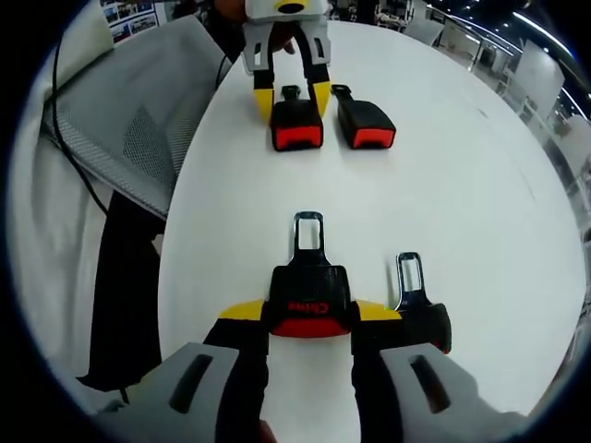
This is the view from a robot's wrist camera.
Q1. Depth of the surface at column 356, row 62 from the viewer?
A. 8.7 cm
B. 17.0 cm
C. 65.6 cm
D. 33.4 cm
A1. D.

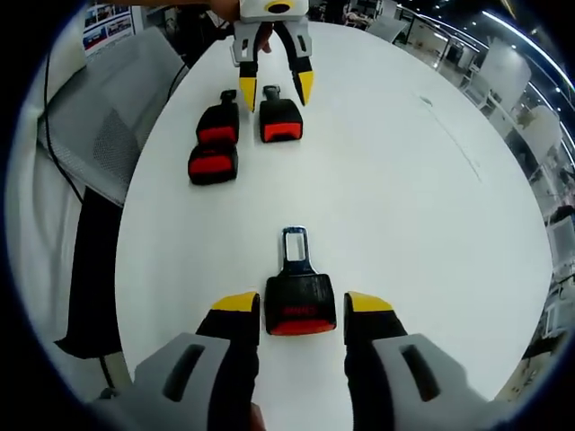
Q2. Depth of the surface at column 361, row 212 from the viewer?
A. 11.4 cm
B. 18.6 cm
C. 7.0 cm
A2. B.

